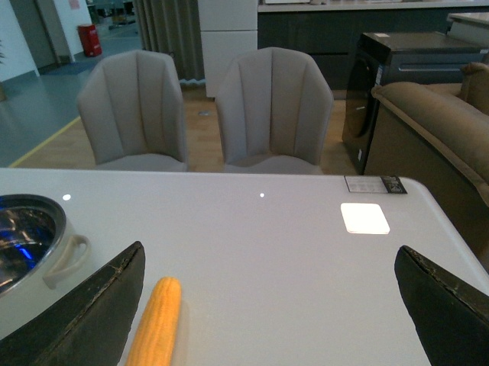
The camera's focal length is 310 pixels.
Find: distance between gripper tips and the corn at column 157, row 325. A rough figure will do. 34 cm
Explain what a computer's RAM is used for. RAM temporarily holds the data and programs that a computer is currently using so they can be accessed quickly.
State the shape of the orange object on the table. Long and narrow, rounded at the end
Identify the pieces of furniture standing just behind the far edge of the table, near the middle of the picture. They are two grey chairs.
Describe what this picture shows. A white table with a few objects on it is seen between two dark gripper fingers, with grey chairs and cabinets in the room behind.
